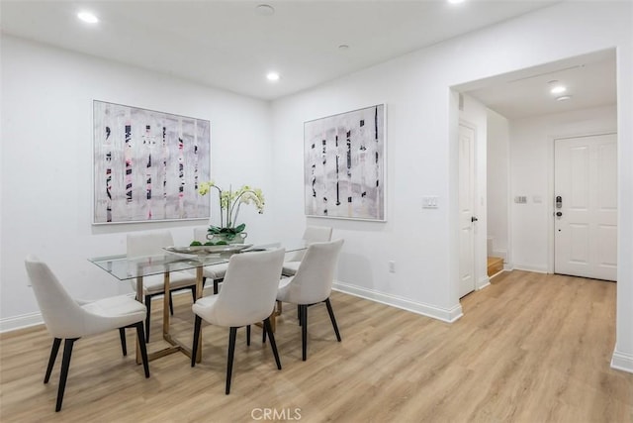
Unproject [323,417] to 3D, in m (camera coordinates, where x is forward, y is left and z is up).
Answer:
(1.84, -0.04, -1.14)

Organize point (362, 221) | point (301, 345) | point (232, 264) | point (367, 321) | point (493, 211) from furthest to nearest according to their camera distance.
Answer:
point (493, 211), point (362, 221), point (367, 321), point (301, 345), point (232, 264)

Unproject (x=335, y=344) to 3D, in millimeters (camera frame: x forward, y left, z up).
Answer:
(2734, -159, -1095)

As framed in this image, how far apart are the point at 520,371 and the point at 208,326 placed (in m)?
2.57

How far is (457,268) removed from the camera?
3328 mm

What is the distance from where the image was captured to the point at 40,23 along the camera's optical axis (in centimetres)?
277

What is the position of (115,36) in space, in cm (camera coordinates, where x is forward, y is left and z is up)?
(299, 182, 158)

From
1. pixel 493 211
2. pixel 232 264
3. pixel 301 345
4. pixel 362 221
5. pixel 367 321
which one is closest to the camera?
pixel 232 264

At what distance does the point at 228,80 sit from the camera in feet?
13.6

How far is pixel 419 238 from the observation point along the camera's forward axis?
11.1 feet

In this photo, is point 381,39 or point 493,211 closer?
point 381,39

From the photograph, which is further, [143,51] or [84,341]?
[143,51]

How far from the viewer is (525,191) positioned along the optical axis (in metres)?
5.29

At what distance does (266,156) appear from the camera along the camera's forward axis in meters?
5.01

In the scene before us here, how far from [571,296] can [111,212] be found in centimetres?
533

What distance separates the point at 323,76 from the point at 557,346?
3583 mm

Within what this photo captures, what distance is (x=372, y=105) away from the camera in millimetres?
3750

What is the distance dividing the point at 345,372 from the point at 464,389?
0.76 metres

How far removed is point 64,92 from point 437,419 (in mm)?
4123

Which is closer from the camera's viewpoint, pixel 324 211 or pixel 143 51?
pixel 143 51

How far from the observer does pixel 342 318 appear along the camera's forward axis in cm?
330

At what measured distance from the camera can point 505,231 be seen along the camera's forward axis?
5418 millimetres

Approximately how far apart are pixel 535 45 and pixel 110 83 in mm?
3996
